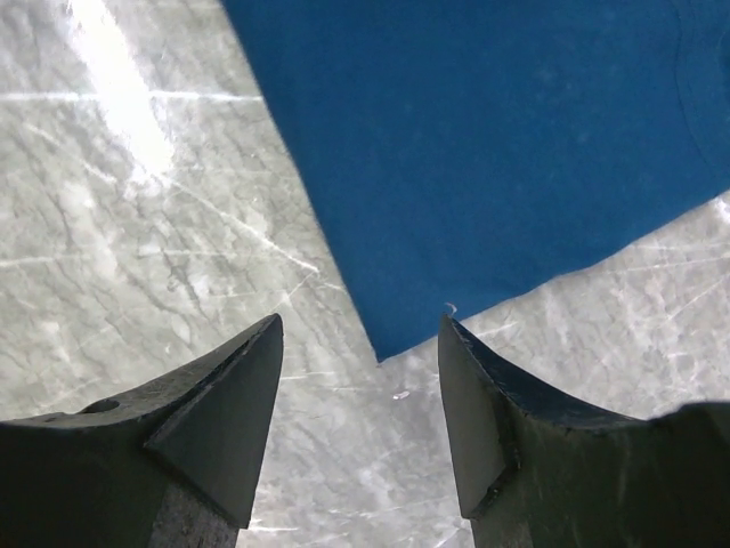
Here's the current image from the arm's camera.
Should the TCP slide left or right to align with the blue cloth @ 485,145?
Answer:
right
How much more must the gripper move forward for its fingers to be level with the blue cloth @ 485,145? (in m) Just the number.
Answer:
0.111
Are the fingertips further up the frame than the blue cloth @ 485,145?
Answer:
no
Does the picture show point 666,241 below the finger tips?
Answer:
no
